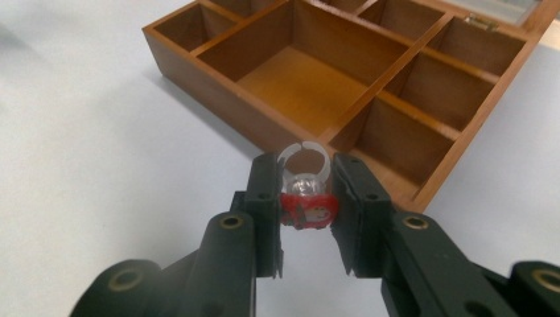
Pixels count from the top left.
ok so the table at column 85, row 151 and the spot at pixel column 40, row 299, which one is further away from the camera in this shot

That's the table at column 85, row 151.

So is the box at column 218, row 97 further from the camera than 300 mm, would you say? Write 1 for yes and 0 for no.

0

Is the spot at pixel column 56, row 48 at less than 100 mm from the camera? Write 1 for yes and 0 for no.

0

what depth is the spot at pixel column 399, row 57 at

231 mm, roughly.

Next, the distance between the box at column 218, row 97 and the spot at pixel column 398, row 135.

Straight line: 135 mm.

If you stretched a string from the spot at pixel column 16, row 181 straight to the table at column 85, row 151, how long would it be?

It's about 52 mm.

